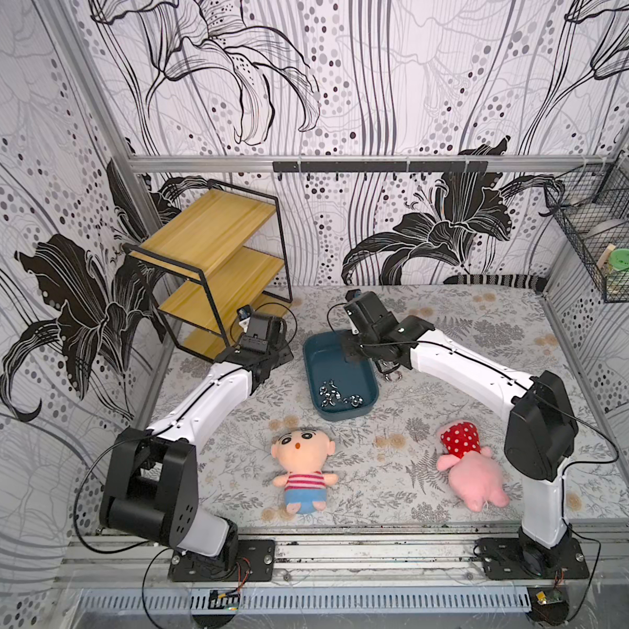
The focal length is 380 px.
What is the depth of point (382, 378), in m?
1.019
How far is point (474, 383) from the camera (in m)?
0.541
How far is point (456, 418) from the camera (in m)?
0.953
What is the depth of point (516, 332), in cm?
112.3
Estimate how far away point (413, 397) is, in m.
0.989
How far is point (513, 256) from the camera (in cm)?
119.6
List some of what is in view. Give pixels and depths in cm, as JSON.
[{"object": "pile of silver wing nuts", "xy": [329, 396], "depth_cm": 97.9}]
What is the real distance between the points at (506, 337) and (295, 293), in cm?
64.9
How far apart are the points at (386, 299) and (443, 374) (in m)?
0.640
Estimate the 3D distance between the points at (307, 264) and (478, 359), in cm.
76.0
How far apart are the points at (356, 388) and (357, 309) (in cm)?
36.4
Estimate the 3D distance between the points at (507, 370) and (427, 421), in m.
0.438
